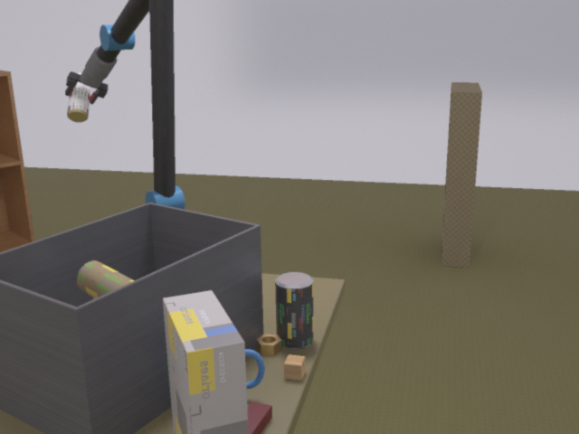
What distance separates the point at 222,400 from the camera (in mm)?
745

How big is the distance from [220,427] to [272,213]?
12.980ft

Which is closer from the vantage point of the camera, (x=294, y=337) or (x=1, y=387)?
(x=1, y=387)

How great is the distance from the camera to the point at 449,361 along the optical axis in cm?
270.7

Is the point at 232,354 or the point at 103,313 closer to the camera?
the point at 232,354

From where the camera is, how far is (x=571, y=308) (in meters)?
3.157

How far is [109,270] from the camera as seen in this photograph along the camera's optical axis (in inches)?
40.29

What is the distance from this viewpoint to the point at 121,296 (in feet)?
2.785

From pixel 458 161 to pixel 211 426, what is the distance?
9.760 ft

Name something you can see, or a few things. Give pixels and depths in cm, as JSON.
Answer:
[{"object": "can", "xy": [295, 310], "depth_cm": 110.0}, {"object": "cube", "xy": [294, 367], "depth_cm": 102.8}]

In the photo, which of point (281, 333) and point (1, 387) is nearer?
point (1, 387)

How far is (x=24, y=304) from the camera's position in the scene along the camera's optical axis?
0.852 metres

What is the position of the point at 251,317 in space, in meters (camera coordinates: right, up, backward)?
(-0.065, -0.173, -1.112)

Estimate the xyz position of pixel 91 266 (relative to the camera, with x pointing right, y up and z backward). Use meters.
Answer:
(-0.316, -0.079, -1.033)

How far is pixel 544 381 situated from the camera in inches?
100.50

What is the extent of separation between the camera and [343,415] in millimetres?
2357

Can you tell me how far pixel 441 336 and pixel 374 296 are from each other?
1.651 feet

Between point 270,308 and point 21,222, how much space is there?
1459 millimetres
